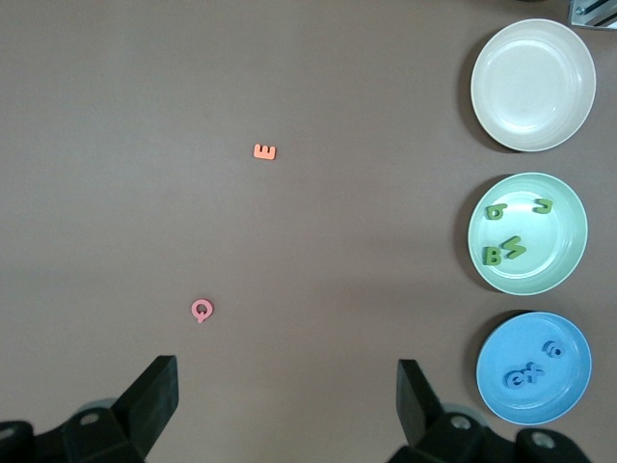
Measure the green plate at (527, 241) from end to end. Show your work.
Real size ≈ 19.8 cm
Opposite edges: (483, 277), (572, 189)
Size in the image = √((572 - 483)² + (277 - 189)²) = 125 px
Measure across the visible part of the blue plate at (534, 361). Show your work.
Real size ≈ 19.6 cm
Opposite edges: (477, 368), (591, 368)
Size in the image = 591 - 477 = 114 px
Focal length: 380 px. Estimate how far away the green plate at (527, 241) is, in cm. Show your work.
Depth = focal length × real size / size in the image = 380 × 19.8 / 125 = 60.2 cm
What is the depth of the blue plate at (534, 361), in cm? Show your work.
Depth = focal length × real size / size in the image = 380 × 19.6 / 114 = 65.3 cm
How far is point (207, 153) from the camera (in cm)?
58.0
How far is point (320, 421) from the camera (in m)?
0.635
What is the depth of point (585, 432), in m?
0.660
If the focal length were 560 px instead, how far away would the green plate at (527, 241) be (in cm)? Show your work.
Depth = focal length × real size / size in the image = 560 × 19.8 / 125 = 88.7 cm
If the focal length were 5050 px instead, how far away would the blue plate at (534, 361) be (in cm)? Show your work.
Depth = focal length × real size / size in the image = 5050 × 19.6 / 114 = 868.2 cm
